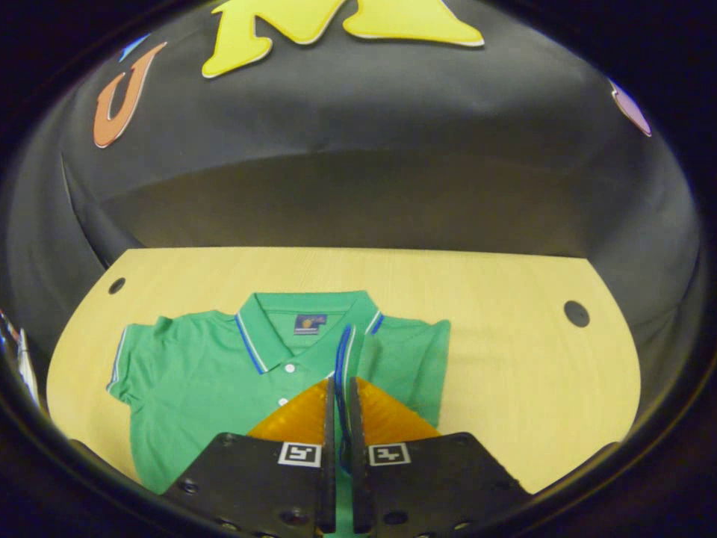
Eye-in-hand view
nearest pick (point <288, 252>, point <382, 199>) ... point <382, 199>
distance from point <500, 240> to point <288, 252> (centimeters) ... 34
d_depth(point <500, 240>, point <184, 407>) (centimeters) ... 17
